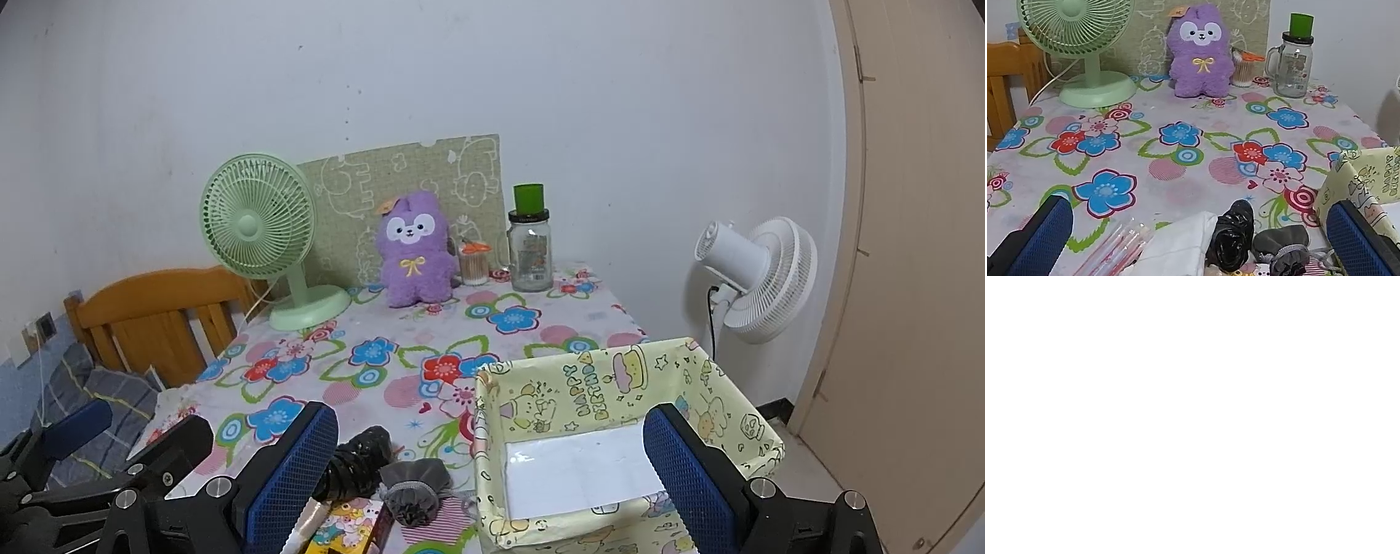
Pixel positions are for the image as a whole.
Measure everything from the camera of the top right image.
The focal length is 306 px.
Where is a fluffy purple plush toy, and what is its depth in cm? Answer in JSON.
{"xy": [1199, 51], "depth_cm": 64.0}
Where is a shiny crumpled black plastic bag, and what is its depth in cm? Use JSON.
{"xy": [1233, 233], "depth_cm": 24.3}
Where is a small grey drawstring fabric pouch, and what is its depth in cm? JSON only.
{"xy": [1282, 252], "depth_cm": 25.8}
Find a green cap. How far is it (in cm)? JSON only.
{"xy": [1301, 26], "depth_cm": 62.1}
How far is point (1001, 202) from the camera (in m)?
0.33
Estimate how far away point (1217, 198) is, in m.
0.38
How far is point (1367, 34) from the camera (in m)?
0.78
